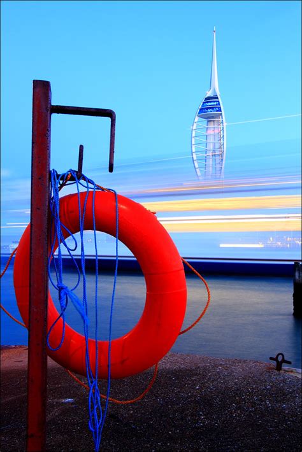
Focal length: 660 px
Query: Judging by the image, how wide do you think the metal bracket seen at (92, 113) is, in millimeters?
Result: 262 millimeters.
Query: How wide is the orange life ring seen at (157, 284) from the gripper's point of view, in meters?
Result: 0.748 meters.
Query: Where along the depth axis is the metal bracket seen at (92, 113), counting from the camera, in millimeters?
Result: 2525 millimeters.
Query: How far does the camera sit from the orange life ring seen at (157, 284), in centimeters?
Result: 268.2 centimeters.
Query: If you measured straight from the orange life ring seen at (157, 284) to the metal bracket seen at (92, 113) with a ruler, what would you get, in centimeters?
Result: 72.9 centimeters.
